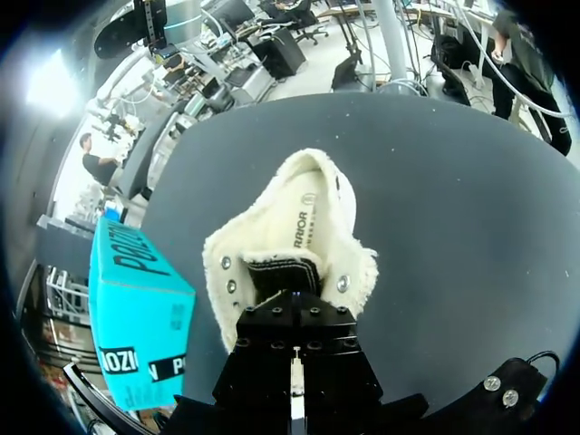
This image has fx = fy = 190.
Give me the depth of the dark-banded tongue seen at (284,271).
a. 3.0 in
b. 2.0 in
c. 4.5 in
c

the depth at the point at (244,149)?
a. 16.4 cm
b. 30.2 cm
b

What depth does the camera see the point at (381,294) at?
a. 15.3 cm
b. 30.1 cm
a

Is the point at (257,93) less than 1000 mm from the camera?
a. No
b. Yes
a

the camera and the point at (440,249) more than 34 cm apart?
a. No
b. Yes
a

